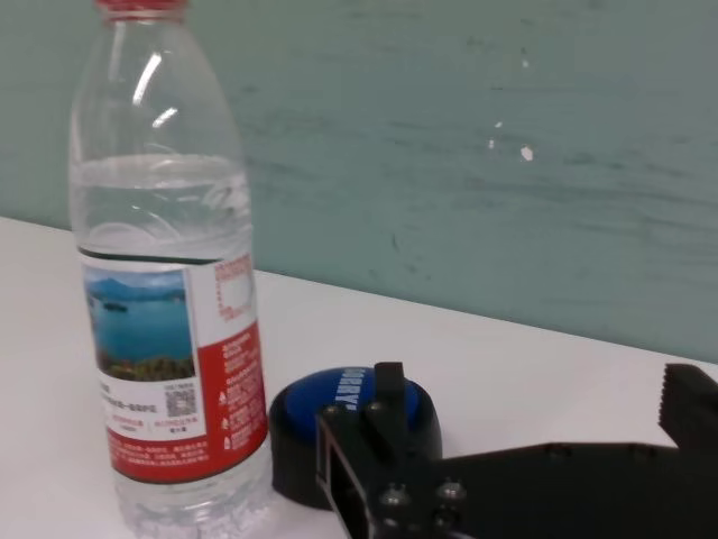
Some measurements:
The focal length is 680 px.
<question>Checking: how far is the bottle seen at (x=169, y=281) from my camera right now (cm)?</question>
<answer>23.4 centimeters</answer>
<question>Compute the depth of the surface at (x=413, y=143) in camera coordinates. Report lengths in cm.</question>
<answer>50.7 centimeters</answer>
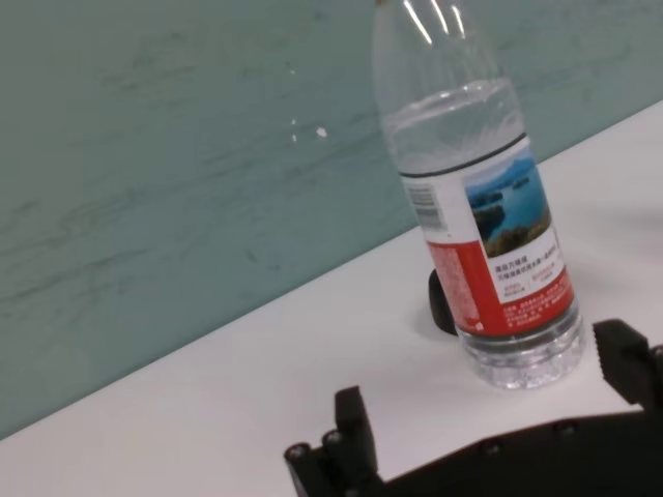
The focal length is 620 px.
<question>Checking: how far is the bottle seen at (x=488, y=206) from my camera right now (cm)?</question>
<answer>28.1 centimeters</answer>
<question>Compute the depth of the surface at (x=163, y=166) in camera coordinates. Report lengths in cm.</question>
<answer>51.8 centimeters</answer>
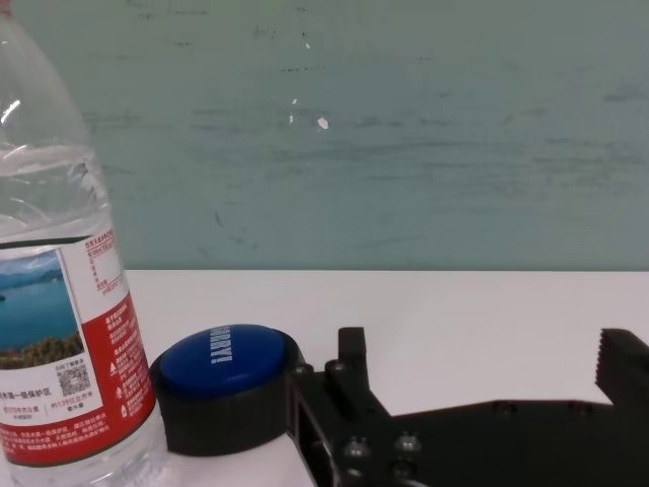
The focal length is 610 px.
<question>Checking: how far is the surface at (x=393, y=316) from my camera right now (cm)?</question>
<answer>42.2 centimeters</answer>
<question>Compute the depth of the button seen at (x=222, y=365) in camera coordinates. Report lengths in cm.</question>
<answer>29.7 centimeters</answer>
